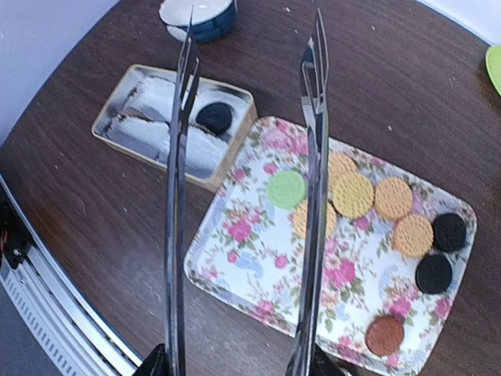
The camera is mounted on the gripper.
Annotating this image, I draw a line starting at the gripper and ending at the black cookie at (434, 270). Does it head right or left?
1: left
2: right
Answer: 2
To increase the gap between the light green cookie at (285, 189) and the dark red cookie at (384, 337) by moving only the light green cookie at (285, 189), do I sweep it right or left in the image?
1: left
2: right
Answer: 1
For an arm entering from the left edge of the camera's view, which of the light green cookie at (285, 189) or the black cookie at (434, 270) is first in line?
1: the black cookie
2: the light green cookie
Answer: 2
